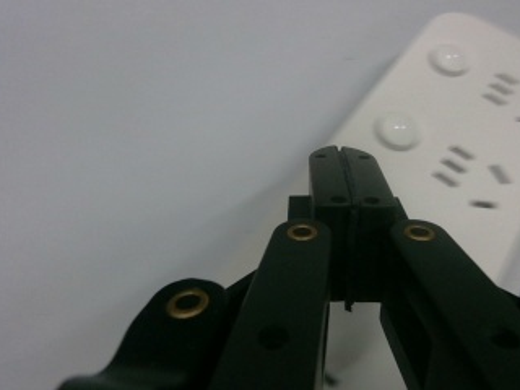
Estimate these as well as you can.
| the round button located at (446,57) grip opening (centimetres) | 1.4 |
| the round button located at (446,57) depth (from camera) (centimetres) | 13.9 |
